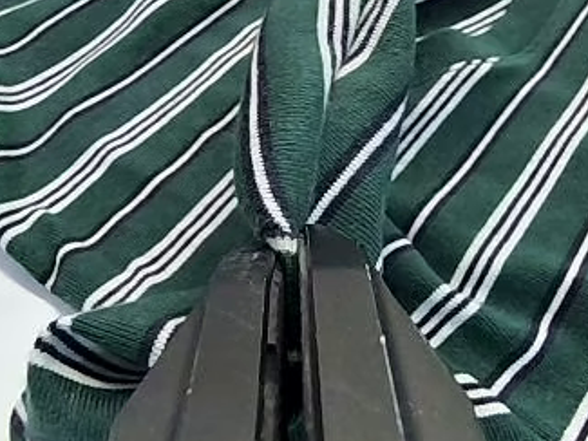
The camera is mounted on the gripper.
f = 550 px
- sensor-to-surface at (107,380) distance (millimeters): 100
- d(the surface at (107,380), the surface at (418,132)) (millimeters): 124
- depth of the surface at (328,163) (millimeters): 108
